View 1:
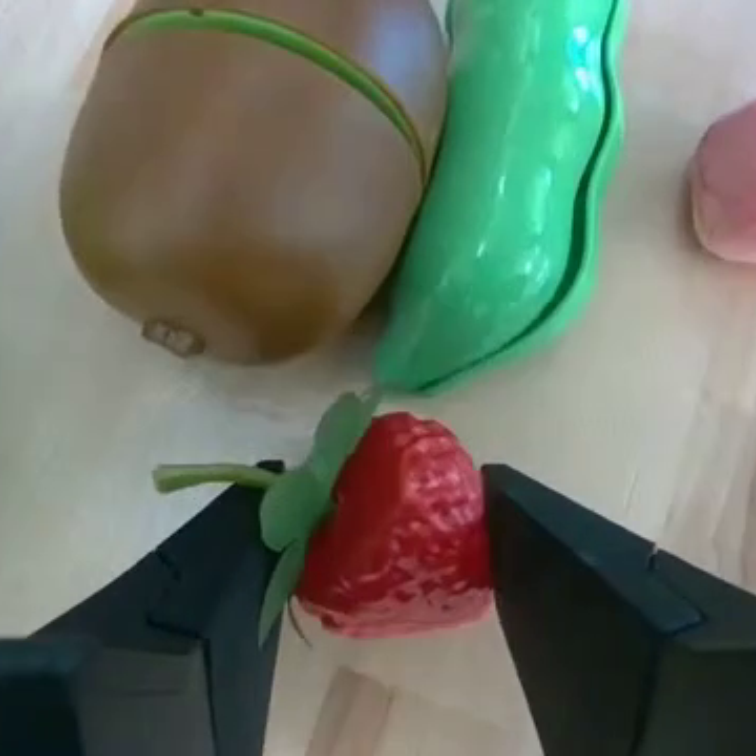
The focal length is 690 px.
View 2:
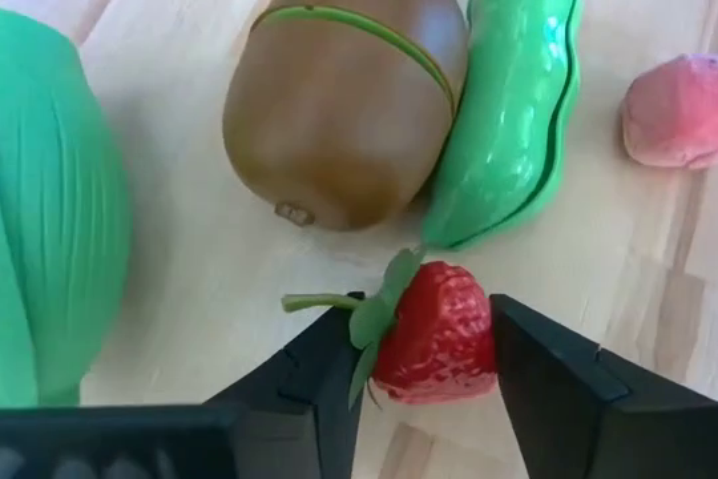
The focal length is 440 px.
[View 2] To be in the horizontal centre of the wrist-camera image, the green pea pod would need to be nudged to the left.
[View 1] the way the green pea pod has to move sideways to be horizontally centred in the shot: left.
